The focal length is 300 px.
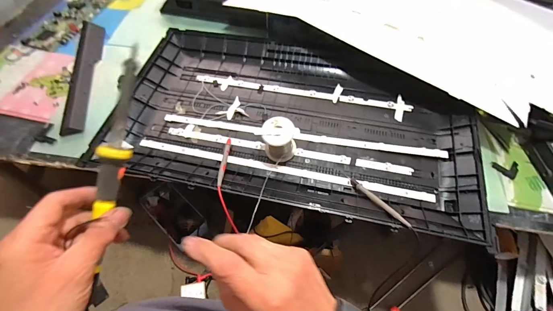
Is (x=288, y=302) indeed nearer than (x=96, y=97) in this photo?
Yes

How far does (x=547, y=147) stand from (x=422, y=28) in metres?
0.351

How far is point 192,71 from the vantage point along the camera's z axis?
2.392ft

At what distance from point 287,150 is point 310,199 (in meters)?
0.116

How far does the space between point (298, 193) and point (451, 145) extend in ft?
1.042

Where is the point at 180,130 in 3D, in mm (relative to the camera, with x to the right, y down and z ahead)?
(-203, -53, 629)

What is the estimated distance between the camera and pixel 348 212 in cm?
49.0

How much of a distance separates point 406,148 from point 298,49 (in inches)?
13.34

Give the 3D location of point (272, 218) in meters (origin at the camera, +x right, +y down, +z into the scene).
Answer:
(-0.009, 0.143, 0.678)

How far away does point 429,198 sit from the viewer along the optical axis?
1.731 ft

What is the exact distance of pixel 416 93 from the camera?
644 mm

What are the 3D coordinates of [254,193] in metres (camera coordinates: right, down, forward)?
(-0.037, 0.066, 0.508)

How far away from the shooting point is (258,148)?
60.1 cm

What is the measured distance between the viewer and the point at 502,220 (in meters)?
0.546

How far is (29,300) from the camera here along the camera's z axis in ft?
0.708

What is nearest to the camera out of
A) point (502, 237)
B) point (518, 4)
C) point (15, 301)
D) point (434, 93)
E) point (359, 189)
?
point (15, 301)

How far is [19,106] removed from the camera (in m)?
0.661

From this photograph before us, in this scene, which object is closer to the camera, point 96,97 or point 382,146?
point 382,146

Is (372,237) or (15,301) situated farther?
(372,237)

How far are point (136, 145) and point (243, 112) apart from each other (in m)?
0.232

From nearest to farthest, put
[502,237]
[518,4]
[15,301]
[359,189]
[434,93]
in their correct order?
[15,301]
[359,189]
[434,93]
[502,237]
[518,4]

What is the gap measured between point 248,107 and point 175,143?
0.174m

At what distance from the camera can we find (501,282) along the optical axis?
0.701 meters
